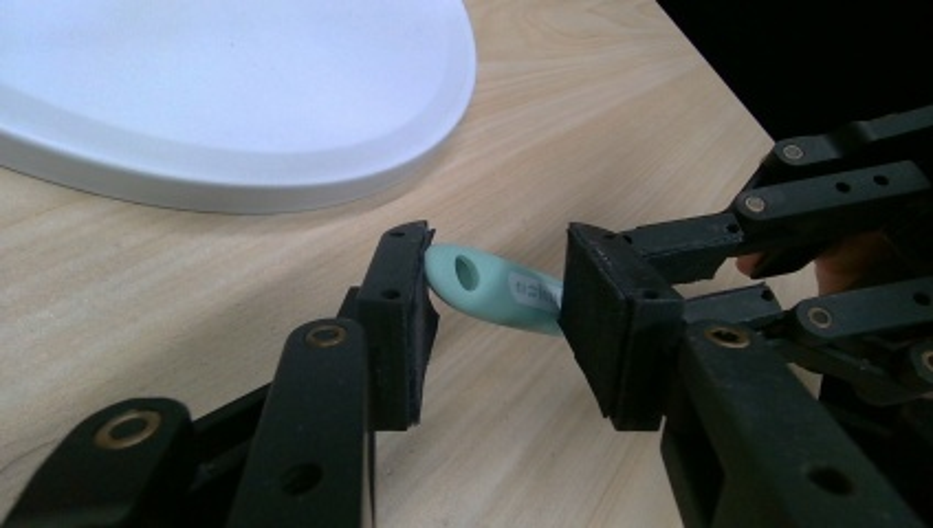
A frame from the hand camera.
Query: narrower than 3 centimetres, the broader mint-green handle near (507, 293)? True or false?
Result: true
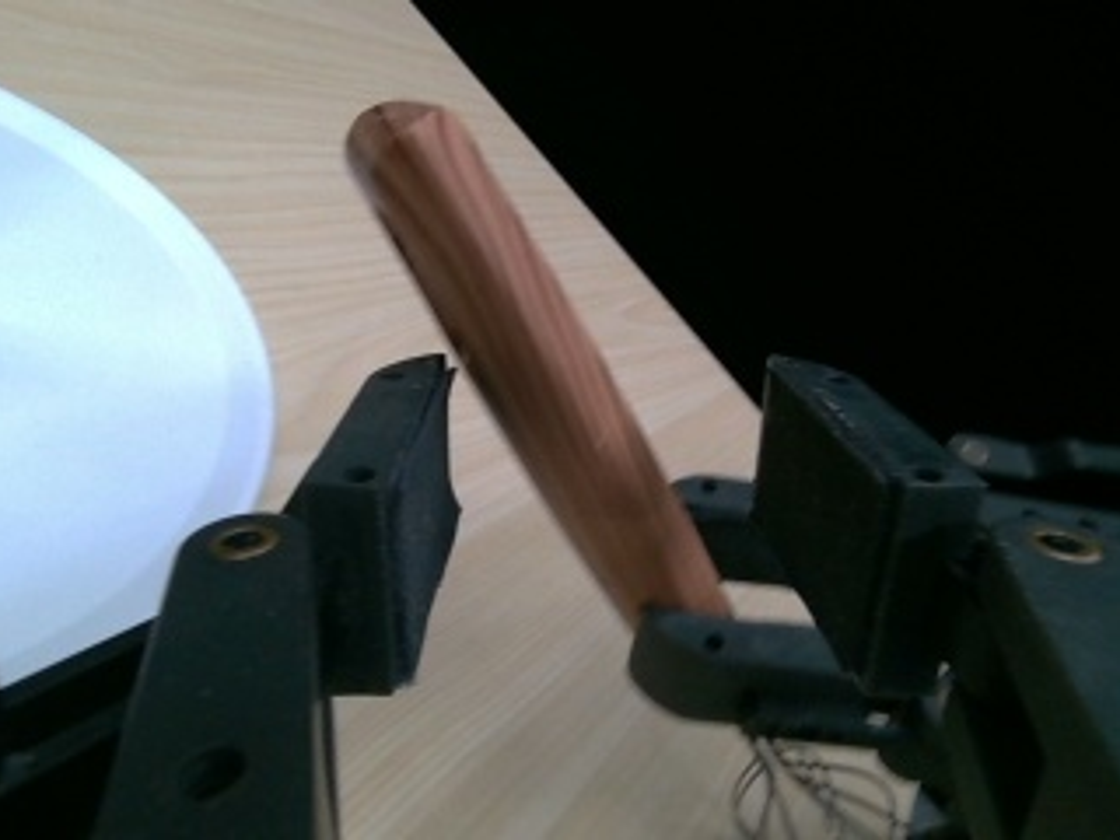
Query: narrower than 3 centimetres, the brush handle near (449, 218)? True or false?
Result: true
